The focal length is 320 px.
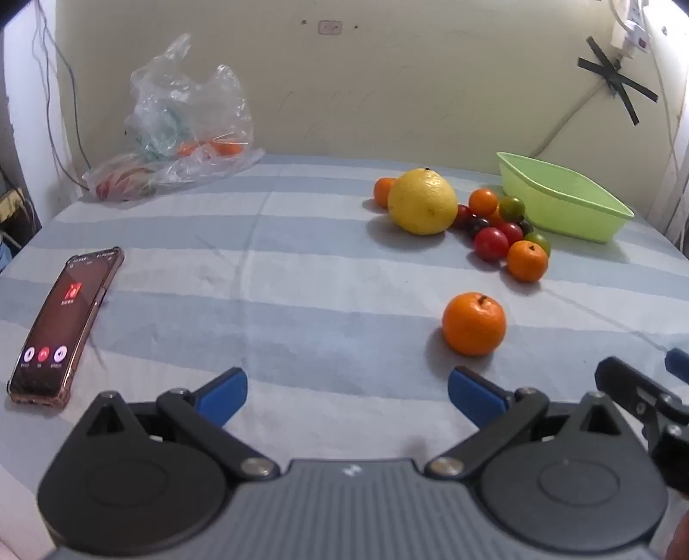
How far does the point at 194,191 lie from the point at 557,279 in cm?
43.0

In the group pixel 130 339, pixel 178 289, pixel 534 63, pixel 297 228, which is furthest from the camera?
pixel 534 63

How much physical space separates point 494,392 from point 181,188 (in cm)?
42.7

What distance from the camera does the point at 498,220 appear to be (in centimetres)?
28.2

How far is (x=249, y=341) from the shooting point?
0.194 meters

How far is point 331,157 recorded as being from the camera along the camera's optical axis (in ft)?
1.598

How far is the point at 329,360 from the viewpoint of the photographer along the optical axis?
18.7 centimetres

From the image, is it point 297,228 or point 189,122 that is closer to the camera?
point 297,228

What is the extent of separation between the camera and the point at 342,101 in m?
0.439

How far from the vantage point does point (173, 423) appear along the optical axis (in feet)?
0.231

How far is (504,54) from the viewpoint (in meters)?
0.359

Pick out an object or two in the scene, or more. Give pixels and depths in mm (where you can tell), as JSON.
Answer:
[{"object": "phone", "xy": [65, 328]}, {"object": "large yellow citrus fruit", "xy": [422, 201], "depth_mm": 262}, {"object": "clear plastic bag", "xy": [181, 138]}, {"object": "empty light green tub", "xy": [564, 203], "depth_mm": 284}, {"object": "lone orange mandarin", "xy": [474, 324], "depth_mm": 175}]

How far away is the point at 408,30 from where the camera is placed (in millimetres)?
353

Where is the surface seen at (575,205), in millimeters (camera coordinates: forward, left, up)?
(283, -247, 100)

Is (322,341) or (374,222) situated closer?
(322,341)

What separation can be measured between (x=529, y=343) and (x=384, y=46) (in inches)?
17.85

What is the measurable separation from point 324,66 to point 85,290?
1.448 ft

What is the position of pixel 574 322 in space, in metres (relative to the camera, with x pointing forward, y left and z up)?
(0.216, -0.182, -0.022)
